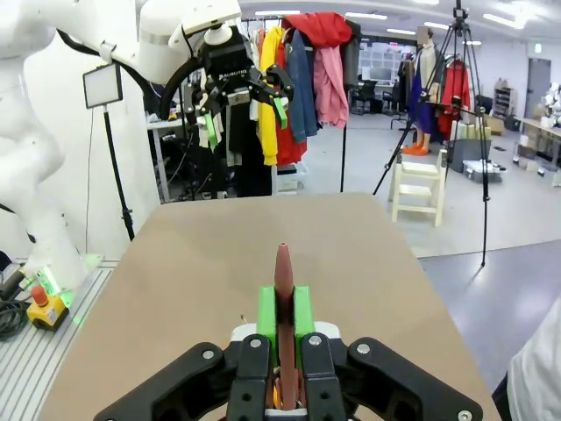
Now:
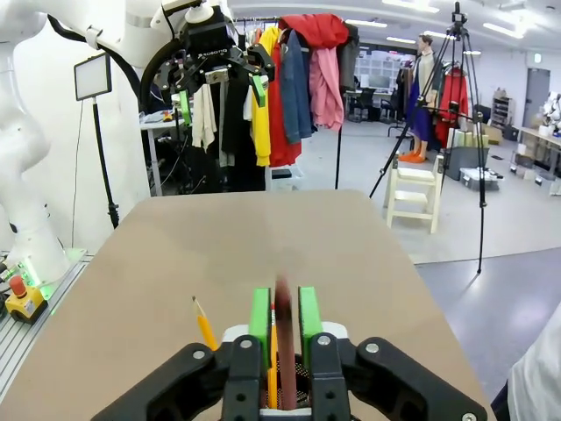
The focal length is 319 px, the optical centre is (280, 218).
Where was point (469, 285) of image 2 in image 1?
[473, 278]
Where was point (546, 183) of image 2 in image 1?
[549, 174]
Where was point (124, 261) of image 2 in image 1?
[146, 269]
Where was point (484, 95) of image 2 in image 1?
[485, 85]
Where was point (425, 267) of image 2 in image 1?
[429, 260]
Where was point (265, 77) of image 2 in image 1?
[285, 99]
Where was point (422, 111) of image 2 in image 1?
[424, 106]
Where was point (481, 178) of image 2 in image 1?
[484, 171]
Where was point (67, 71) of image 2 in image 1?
[75, 79]
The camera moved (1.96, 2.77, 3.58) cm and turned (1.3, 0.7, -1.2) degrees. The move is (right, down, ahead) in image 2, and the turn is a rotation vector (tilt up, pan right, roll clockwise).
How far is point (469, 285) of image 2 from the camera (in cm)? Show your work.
Match in image 1: (473, 278)
Lens distortion: too large to triangulate
Depth by eye ≈ 184.7 cm
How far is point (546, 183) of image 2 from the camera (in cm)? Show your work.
Match in image 1: (549, 174)
Lens distortion: too large to triangulate
Depth by eye ≈ 360.0 cm
